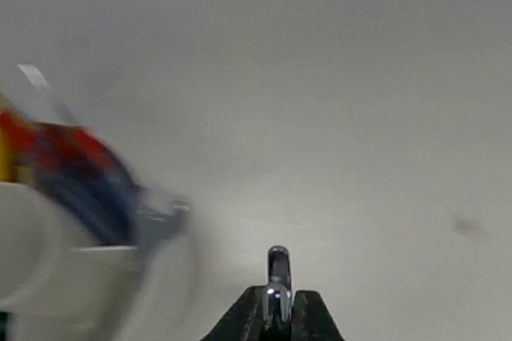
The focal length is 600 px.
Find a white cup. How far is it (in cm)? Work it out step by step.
Position in the image: (6, 246)
Edges: (16, 310), (33, 190)
Apparent size = sqrt((33 - 16)^2 + (310 - 190)^2) = 121 px
Real size ≈ 5.9 cm
Distance = focal length * real size / apparent size = 600 * 5.9 / 121 = 29.3 cm
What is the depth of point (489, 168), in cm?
39.3
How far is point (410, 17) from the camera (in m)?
0.424
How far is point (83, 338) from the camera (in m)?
0.346
